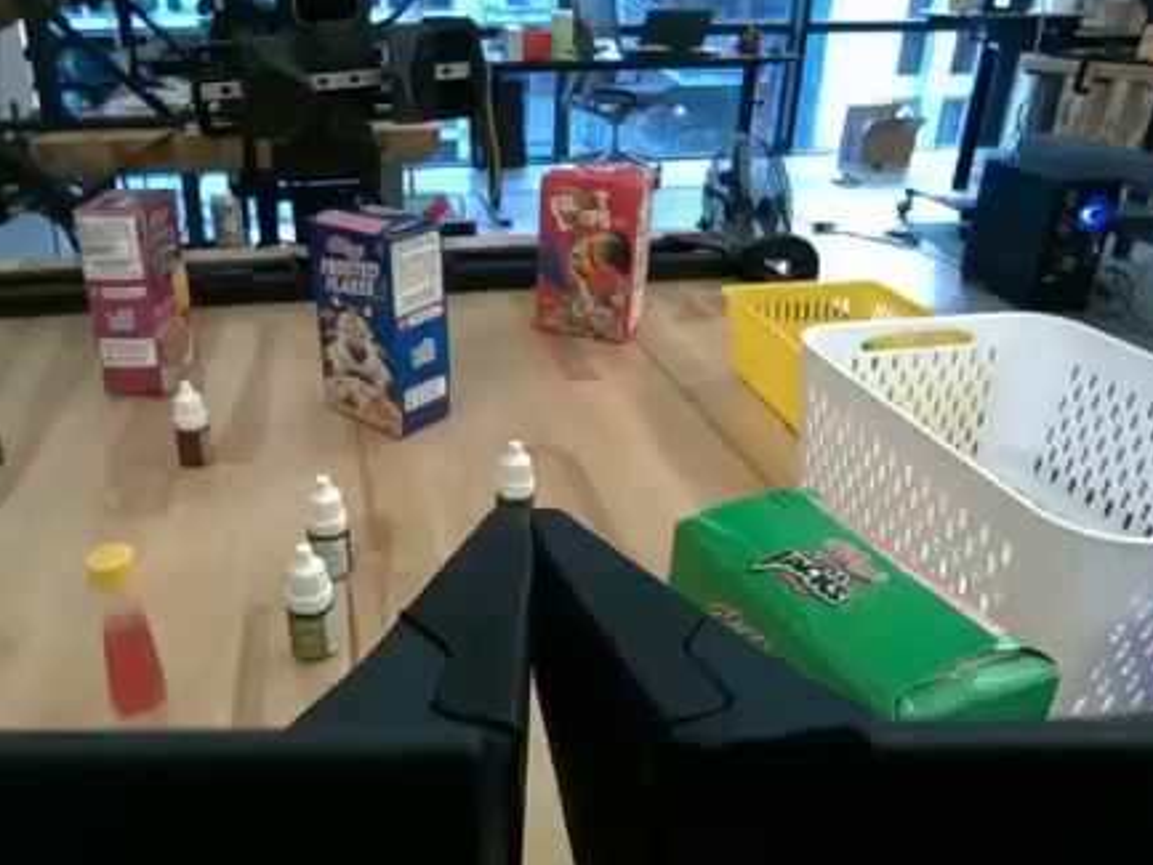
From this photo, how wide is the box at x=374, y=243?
7.8 centimeters.
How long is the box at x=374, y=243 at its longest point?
12.8 centimeters.
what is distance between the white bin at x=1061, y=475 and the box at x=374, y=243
37.2 centimeters.
